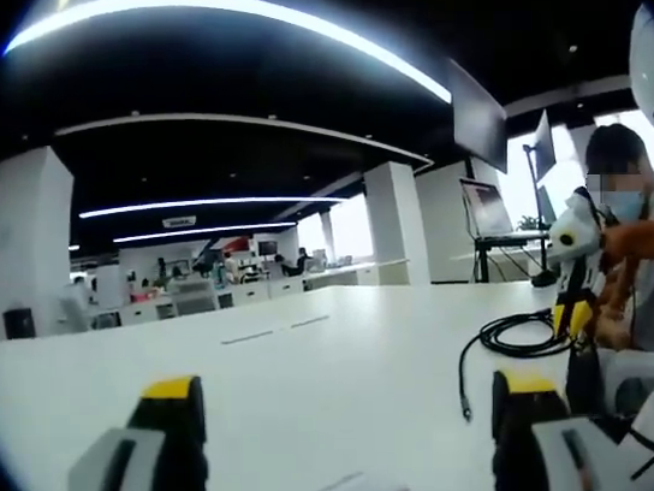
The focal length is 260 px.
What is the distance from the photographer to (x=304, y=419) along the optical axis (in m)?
0.205

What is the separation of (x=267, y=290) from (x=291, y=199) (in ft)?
11.772

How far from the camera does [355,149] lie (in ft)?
13.899

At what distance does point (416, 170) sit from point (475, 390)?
18.644 feet

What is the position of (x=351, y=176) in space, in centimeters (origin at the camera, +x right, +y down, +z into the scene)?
(52.7, -152.5, 542.8)

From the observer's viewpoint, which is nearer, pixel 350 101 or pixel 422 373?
pixel 422 373

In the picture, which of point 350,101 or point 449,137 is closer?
point 350,101

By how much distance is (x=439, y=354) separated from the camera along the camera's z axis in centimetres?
30.0

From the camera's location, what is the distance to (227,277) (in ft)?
19.944

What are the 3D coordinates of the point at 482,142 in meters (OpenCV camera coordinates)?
(0.603, -0.418, 0.804)

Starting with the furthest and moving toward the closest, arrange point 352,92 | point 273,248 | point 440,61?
point 273,248 > point 352,92 > point 440,61

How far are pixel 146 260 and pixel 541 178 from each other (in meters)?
7.366

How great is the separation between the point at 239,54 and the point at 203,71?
0.388m

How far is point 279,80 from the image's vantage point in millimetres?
2254

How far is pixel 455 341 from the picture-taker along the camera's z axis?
1.085 ft

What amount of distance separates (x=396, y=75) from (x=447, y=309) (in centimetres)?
289.1

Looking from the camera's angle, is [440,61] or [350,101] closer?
[440,61]

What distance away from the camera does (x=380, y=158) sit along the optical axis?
470.2cm

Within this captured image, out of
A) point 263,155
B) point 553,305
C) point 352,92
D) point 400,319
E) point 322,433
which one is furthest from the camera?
point 263,155

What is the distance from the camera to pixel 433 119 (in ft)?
11.130

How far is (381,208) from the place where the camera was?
4787mm

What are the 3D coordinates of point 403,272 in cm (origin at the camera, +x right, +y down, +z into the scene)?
(133.1, 46.6, 427.5)

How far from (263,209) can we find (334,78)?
14.143 feet
